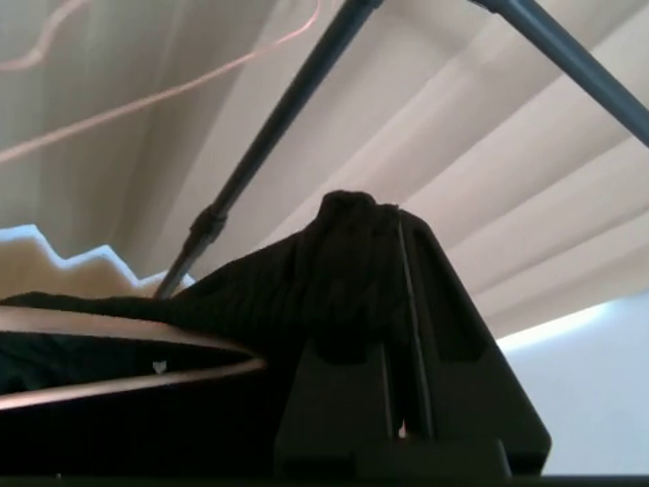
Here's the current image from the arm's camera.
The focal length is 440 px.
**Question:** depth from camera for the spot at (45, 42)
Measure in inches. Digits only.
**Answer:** 25.3

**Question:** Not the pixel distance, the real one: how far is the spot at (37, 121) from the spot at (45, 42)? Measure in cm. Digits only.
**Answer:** 20.6

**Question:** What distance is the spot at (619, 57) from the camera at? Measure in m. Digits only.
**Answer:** 0.536

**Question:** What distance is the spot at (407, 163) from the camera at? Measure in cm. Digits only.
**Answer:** 75.6

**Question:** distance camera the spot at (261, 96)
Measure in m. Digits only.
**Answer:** 0.697

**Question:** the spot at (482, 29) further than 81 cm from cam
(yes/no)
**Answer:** No

